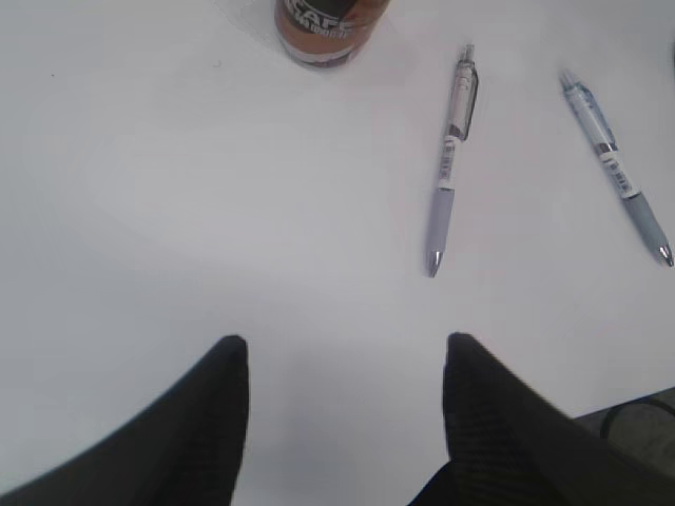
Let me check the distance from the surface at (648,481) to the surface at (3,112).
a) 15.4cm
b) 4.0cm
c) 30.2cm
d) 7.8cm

c

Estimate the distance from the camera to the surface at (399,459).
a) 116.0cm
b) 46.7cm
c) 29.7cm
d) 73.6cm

c

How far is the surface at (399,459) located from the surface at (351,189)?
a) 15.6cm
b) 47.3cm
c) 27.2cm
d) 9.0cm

a

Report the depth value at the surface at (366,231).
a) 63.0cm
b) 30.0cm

b

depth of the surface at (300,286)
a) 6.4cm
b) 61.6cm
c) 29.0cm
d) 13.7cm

c

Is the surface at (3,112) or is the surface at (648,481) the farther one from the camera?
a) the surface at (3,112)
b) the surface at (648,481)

a

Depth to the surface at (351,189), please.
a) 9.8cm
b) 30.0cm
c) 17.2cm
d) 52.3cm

b

